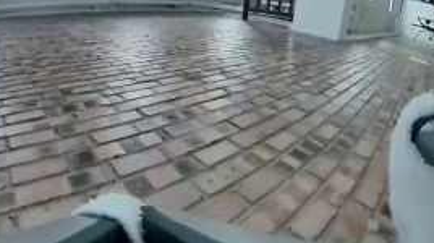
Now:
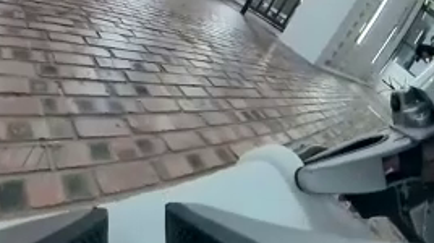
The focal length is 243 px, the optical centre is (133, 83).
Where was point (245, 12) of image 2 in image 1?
[247, 17]
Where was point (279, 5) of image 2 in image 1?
out of view
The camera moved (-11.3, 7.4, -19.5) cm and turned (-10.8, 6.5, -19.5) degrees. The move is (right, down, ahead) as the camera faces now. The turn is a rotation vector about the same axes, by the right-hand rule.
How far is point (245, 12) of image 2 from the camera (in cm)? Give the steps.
Match in image 1: (247, 17)
Lens distortion: too large to triangulate
Estimated depth ≈ 374.2 cm
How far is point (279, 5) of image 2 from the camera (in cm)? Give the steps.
Match in image 1: out of view, so can't triangulate
Estimated depth ≈ 340.4 cm
